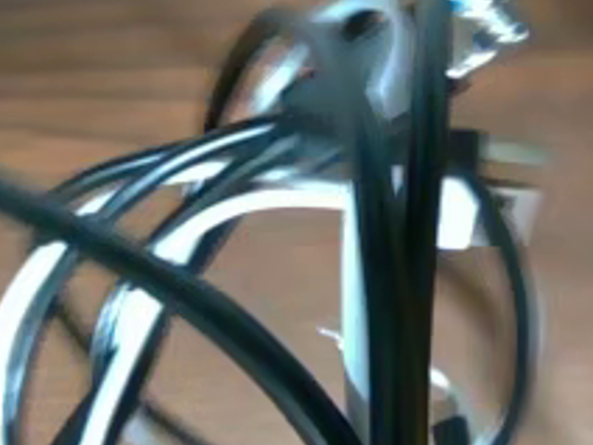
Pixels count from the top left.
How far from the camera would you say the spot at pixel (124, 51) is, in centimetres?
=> about 37.5 cm
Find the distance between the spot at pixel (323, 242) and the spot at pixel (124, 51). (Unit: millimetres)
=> about 118 mm
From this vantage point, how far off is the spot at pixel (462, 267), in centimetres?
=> about 31.1 cm
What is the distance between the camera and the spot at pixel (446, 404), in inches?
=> about 12.0 in
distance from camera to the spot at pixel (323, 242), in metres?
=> about 0.330 m
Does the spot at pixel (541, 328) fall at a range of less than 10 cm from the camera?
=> no
